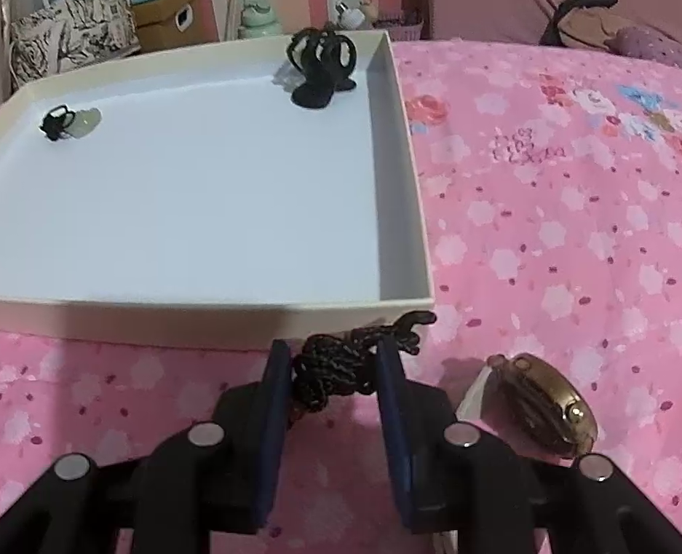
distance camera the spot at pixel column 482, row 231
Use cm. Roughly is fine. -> ~21 centimeters.
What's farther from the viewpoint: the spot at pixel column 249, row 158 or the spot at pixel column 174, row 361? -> The spot at pixel column 249, row 158.
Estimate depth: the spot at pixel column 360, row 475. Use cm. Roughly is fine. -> ~15 centimeters.
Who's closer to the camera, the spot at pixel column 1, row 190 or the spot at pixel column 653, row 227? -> The spot at pixel column 653, row 227.
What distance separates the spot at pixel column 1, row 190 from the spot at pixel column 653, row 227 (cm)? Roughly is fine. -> ~43 centimeters.
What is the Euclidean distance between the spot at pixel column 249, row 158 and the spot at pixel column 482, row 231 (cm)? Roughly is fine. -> ~14 centimeters.
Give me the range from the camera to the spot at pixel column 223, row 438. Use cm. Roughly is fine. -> ~8 centimeters.
